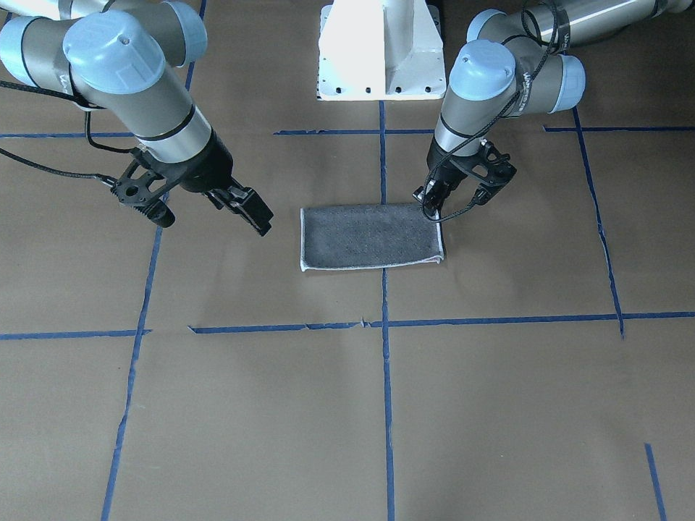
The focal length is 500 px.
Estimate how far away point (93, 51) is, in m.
0.45
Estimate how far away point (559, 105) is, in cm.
70.1
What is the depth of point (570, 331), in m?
0.84
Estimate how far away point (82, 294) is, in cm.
83.4
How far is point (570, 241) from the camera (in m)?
0.92
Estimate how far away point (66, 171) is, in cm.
95.5
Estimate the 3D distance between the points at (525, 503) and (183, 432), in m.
0.52
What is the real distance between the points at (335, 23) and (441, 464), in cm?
85.0
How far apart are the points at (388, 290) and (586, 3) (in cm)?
54.5
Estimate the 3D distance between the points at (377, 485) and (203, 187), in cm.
47.9
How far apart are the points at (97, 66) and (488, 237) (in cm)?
63.3
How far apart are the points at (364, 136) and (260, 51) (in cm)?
31.7
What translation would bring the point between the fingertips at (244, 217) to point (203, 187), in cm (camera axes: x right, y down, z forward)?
-0.5, -2.6, -12.8
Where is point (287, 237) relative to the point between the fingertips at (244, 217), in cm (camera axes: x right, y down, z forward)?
2.8, 2.3, 14.1
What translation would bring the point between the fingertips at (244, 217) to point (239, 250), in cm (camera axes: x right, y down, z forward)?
-5.3, 4.5, 13.0
